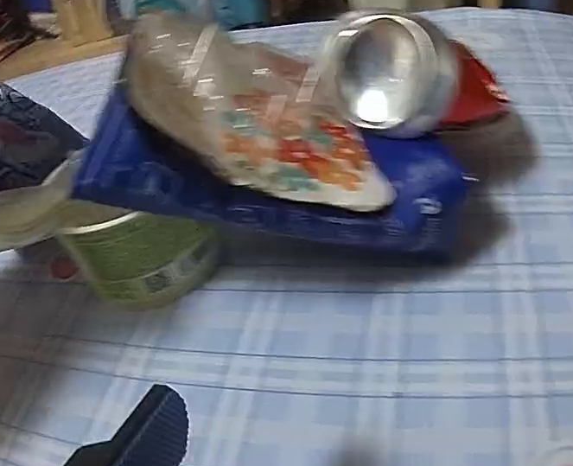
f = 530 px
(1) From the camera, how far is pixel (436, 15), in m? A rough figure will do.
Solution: The depth is 0.48 metres.
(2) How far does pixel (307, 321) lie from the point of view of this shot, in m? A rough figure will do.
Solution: I'd say 0.21 metres.
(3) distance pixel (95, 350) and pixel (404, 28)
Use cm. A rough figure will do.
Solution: Around 19 centimetres, point to point.
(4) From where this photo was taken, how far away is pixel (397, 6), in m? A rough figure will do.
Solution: Looks like 0.53 metres.
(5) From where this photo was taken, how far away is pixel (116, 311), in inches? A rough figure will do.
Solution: Looks like 9 inches.
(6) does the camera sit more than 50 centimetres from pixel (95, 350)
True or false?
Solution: false
